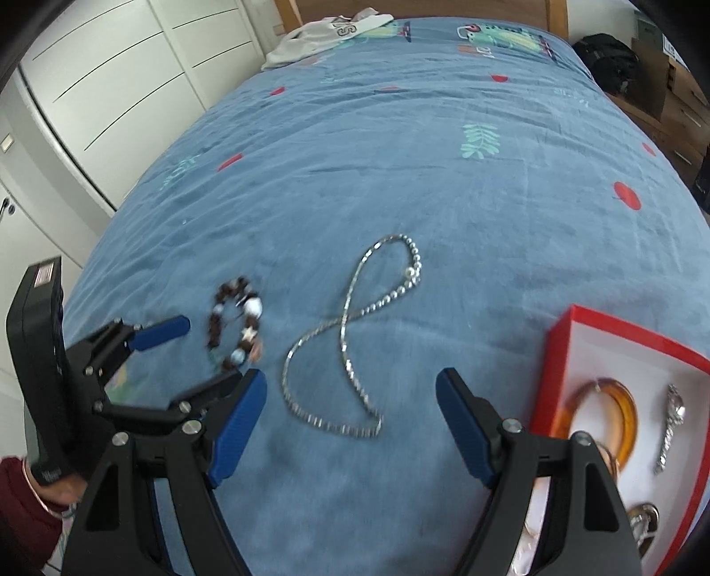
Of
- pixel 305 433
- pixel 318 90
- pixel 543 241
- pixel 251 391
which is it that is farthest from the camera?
pixel 318 90

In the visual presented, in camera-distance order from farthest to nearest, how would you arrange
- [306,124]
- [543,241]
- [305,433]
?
1. [306,124]
2. [543,241]
3. [305,433]

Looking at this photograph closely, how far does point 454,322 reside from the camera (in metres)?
0.161

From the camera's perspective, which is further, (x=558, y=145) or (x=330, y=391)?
(x=558, y=145)

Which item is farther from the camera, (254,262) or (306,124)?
(306,124)

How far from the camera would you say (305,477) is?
0.138m

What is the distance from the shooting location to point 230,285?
0.707 feet

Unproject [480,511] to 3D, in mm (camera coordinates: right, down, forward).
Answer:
(71, 117, 103)

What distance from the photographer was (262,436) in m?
0.158

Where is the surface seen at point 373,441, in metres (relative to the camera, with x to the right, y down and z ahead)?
(0.013, 0.081, 0.139)

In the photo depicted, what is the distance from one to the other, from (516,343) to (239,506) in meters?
0.215

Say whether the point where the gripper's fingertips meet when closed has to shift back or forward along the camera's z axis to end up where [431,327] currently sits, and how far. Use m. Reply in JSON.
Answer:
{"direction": "forward", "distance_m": 0.034}

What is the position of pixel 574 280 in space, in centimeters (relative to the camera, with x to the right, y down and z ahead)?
(16.6, -1.3, 15.2)

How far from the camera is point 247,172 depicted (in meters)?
0.318

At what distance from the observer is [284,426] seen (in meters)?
0.157

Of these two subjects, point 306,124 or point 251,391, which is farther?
point 306,124

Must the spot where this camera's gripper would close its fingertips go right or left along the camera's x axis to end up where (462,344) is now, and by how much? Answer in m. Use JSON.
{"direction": "right", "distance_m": 0.065}

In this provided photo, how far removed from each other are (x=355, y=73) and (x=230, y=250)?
548 millimetres

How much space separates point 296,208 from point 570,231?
254mm

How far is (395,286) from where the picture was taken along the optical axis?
0.184m

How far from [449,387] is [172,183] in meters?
0.545

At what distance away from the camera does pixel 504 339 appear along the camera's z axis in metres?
0.147

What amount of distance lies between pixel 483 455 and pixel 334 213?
0.215 meters

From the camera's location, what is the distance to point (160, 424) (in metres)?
0.111

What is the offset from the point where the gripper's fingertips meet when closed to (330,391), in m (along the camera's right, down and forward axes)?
(-0.014, 0.020, 0.030)

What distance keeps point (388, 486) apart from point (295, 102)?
0.595m

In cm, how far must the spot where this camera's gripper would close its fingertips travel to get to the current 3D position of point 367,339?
4.3
